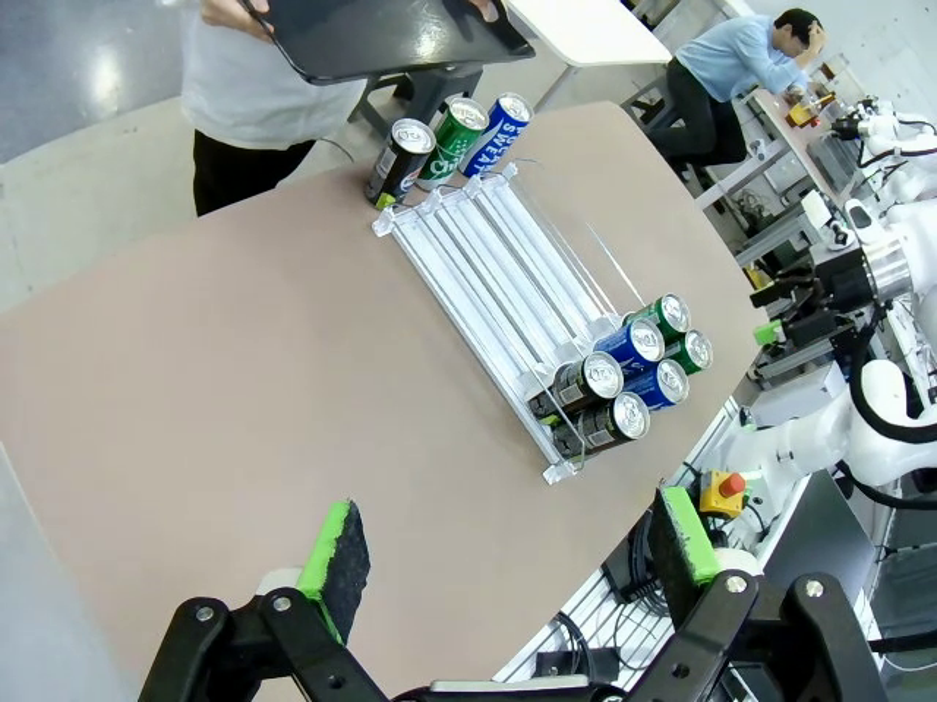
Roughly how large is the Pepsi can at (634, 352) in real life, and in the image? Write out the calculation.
Real size ≈ 5.4 cm
Edge pixels: (621, 330), (646, 371)
Size in pixels = √((646 − 621)² + (371 − 330)²) = 48 px
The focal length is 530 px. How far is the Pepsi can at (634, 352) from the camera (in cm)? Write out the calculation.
Depth = focal length × real size ÷ size in pixels = 530 × 5.4 ÷ 48 = 59.6 cm
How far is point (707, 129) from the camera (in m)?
2.16
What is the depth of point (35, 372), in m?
0.39
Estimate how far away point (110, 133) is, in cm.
132.8
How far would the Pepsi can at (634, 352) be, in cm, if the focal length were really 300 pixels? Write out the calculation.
Depth = focal length × real size ÷ size in pixels = 300 × 5.4 ÷ 48 = 33.8 cm
